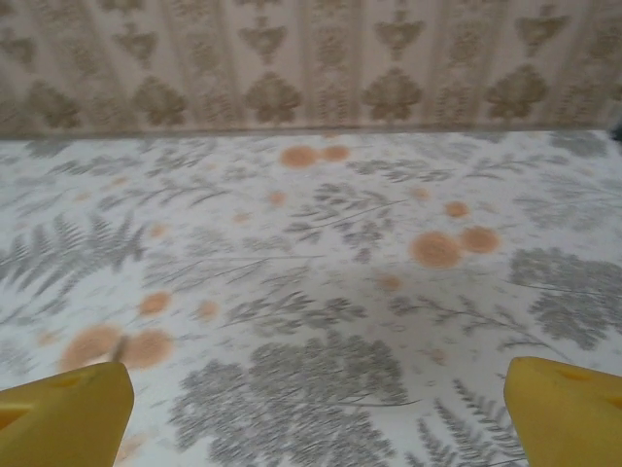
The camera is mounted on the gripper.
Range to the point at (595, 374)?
0.079m

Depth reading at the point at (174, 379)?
0.263m

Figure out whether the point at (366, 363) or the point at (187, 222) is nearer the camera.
the point at (366, 363)

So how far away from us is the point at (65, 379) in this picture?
0.081m

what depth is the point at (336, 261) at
0.323m

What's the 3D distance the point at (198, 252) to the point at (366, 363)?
0.174m

